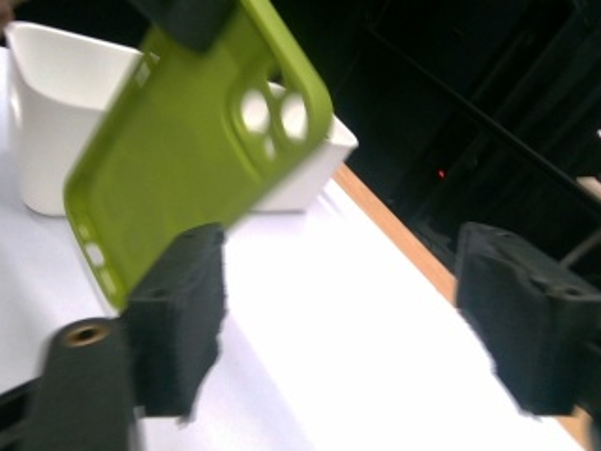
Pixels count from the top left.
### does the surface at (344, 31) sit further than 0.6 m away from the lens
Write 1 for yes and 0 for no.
1

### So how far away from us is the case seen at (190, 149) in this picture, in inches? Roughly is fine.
It's about 6 in away.

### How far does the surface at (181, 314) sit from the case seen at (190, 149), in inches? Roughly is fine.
Looks like 4 in.

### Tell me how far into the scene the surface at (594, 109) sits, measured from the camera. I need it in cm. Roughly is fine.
170 cm or so.

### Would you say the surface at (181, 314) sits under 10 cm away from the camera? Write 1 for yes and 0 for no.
1

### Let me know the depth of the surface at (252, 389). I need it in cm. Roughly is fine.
The surface at (252, 389) sits about 26 cm away.

